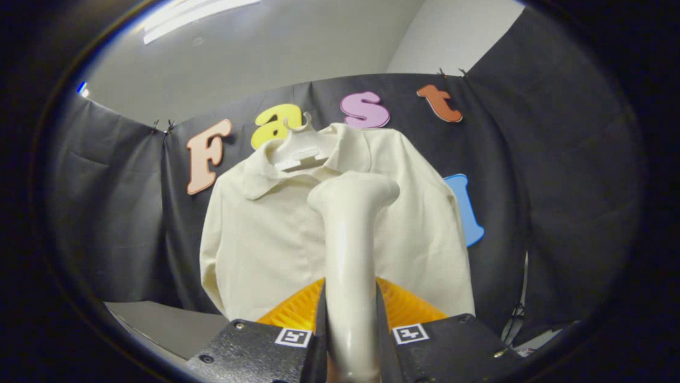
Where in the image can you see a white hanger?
(300, 150)

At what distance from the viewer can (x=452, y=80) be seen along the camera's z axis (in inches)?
33.58

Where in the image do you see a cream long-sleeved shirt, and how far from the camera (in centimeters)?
(263, 235), 28.2 centimeters

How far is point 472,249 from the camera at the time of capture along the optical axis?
0.556 metres

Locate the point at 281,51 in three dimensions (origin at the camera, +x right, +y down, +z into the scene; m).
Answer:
(-0.625, -1.619, 1.462)

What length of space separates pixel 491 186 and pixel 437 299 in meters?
0.614

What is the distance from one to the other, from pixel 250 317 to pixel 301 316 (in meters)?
0.231

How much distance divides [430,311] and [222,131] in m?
0.909

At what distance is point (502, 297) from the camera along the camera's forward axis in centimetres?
46.6

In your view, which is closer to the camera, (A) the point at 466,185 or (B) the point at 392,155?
(B) the point at 392,155

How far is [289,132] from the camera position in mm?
384

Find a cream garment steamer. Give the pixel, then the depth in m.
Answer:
(351, 252), 0.123 m

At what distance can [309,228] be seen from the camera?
0.284 m

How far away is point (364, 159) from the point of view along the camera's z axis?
13.08 inches

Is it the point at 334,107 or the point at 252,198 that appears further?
the point at 334,107

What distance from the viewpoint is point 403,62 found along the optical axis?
163.3cm

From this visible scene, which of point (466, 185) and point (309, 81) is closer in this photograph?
point (466, 185)

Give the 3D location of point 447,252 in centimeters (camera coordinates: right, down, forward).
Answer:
(16.2, 10.7, 25.7)

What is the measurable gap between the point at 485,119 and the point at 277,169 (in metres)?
0.932

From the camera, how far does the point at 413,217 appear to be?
289 millimetres
